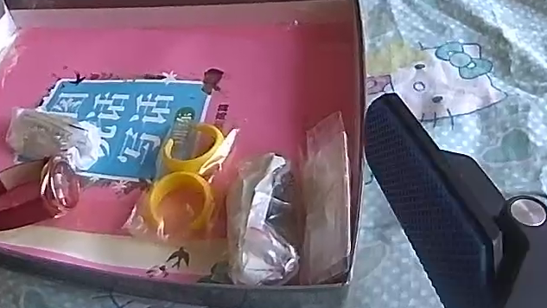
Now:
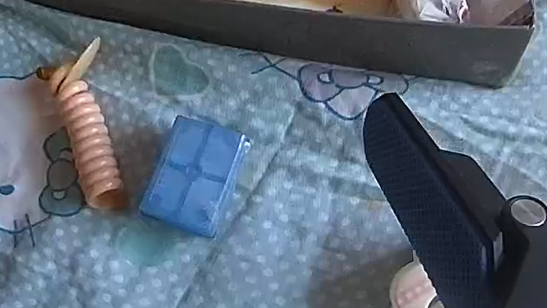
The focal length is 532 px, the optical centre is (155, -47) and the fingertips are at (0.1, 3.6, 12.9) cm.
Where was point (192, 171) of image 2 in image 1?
out of view
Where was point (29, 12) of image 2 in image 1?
out of view
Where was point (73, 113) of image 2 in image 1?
out of view
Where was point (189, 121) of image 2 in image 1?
out of view
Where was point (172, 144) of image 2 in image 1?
out of view
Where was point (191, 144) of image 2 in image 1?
out of view
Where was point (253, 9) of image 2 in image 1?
[94, 270]
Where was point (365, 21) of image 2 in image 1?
[184, 284]
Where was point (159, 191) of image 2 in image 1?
out of view
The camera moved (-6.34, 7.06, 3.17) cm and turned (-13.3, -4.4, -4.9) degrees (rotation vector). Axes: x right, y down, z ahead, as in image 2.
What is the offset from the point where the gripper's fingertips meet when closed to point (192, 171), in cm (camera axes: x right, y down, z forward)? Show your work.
Match in image 1: out of view, so can't triangulate
Depth by eye ≈ 18.9 cm
Right of the camera ≈ 1.4 cm
Down from the camera ≈ 8.3 cm
From the fingertips = (right, down, depth) - fingertips = (1.4, 8.3, 18.9) - (0.1, 3.6, 12.9) = (1.3, 4.7, 6.0) cm
If I closed now, would that point be between the fingertips? no
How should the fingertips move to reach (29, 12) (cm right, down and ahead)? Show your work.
Match in image 1: out of view, so can't triangulate
Depth by eye ≈ 27.8 cm
Right of the camera ≈ -6.7 cm
Down from the camera ≈ 3.2 cm
From the fingertips = (right, down, depth) - fingertips = (-6.7, 3.2, 27.8) - (0.1, 3.6, 12.9) = (-6.8, -0.4, 14.9) cm
If I closed now, would that point be between the fingertips? no
